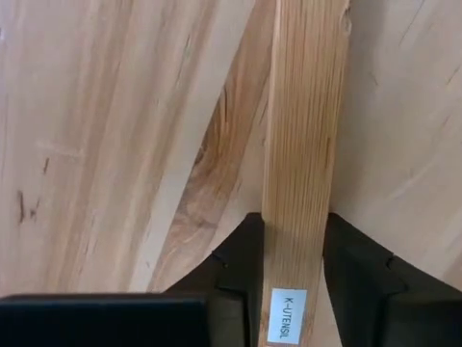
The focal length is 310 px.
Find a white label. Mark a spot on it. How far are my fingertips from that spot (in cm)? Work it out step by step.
Where the fingertips would meet: at (290, 230), depth: about 11.0 cm
White label: at (286, 315), depth: about 9.6 cm
Forward = object depth - fingertip depth = 9.6 - 11.0 = -1.4 cm
Right of the fingertips: about -0.3 cm
Down from the fingertips: about 2.4 cm
Straight-line distance = sqrt(forward^2 + right^2 + down^2) = sqrt((-1.4)^2 + (-0.3)^2 + 2.4^2) = 2.8 cm
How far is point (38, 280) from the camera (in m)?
0.098
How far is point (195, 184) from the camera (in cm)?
8.3
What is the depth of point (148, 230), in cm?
9.0
